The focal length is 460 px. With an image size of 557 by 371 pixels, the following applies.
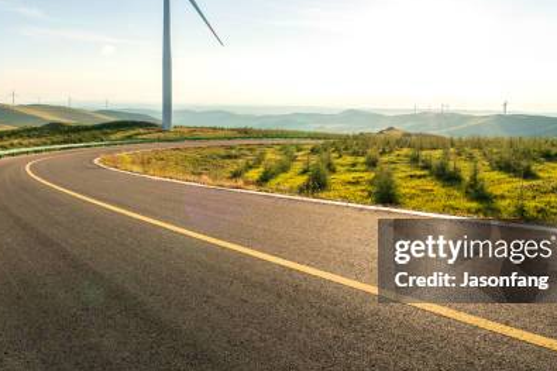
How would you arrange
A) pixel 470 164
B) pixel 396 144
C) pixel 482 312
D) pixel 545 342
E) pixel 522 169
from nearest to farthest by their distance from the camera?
pixel 545 342, pixel 482 312, pixel 522 169, pixel 470 164, pixel 396 144

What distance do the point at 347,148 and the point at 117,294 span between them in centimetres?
2796

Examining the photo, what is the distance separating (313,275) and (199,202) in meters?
6.03

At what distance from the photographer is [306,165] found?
78.7ft

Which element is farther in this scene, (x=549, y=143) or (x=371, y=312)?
(x=549, y=143)

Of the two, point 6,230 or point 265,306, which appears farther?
point 6,230

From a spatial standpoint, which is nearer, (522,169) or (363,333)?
(363,333)

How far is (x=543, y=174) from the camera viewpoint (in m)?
16.2

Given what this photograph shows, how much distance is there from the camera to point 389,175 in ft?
47.3

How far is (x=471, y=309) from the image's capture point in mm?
3927

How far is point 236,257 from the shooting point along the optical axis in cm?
588

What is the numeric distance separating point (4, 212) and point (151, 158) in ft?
69.7

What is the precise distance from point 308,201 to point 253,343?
23.2ft

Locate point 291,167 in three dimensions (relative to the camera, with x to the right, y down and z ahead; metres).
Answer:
(0.68, -0.96, 23.96)

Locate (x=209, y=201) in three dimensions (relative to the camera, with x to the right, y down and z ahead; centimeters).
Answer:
(-158, 35, 1083)

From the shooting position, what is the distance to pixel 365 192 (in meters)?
14.8

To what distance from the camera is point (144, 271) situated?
5.49 metres

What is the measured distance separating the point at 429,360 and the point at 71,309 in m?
3.21

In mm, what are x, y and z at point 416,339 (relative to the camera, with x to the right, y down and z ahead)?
(1027, 1136, 3446)

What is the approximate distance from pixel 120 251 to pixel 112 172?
13.5 metres

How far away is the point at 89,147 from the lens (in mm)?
43329

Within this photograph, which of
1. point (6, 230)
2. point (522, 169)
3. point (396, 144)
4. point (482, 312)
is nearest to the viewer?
point (482, 312)

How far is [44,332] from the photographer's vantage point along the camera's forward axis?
3.97 meters
